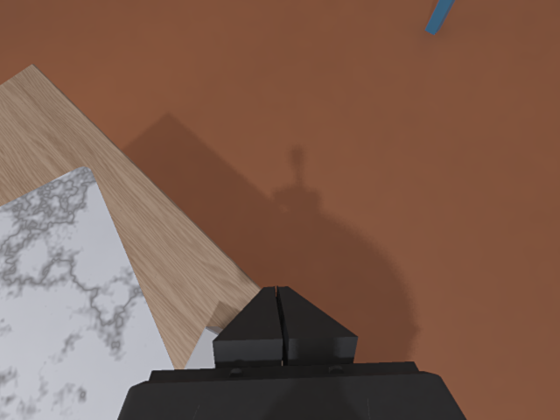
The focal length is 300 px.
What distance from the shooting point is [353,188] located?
1211 millimetres

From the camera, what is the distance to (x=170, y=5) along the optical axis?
63.78 inches

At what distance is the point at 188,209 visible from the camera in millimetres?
1184

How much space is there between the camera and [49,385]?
0.269m

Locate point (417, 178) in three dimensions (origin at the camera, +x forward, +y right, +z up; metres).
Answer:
(1.226, 0.549, 0.129)

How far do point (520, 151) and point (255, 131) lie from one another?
1086mm

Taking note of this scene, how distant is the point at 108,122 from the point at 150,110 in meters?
0.199

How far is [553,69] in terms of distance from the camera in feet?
4.645

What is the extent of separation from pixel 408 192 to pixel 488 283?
41.2cm

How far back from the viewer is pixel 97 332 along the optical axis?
0.285 metres

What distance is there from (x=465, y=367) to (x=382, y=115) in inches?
38.92

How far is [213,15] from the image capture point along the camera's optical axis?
62.44 inches

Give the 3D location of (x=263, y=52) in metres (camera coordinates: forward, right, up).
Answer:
(1.484, -0.082, 0.787)

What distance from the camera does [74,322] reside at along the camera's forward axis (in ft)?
0.947

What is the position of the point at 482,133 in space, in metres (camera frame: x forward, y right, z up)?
(1.298, 0.846, 0.322)

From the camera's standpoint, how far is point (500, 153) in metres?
1.262
